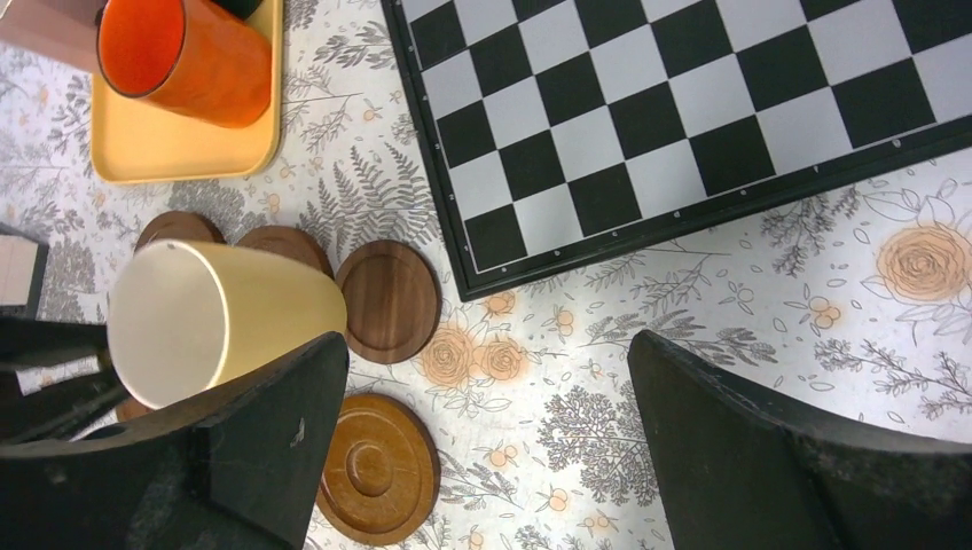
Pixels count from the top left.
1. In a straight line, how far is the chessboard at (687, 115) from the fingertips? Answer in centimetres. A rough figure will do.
20 centimetres
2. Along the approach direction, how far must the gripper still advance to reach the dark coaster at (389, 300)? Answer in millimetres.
136 millimetres
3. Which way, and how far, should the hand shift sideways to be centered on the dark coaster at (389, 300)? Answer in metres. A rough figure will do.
0.07 metres left
